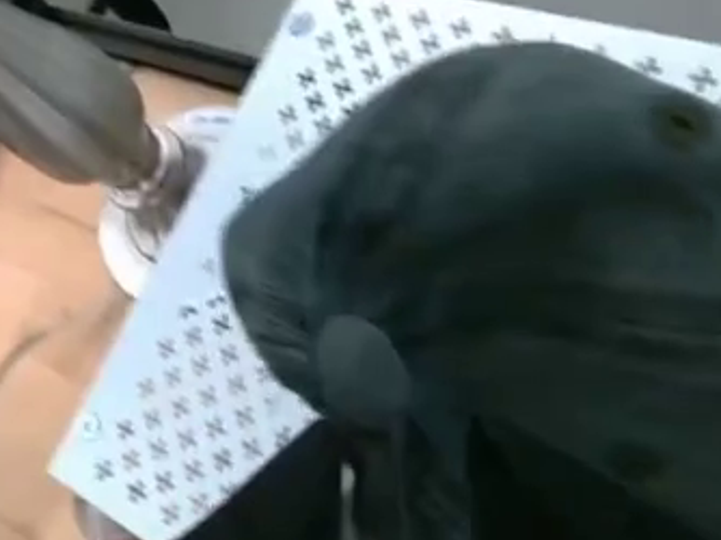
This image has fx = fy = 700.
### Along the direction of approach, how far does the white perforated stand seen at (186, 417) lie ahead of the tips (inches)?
4.4 in or so.

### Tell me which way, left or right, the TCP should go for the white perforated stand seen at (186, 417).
Left for the white perforated stand seen at (186, 417).

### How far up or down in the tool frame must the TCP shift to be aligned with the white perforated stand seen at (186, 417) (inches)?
Shift 2.2 in down.

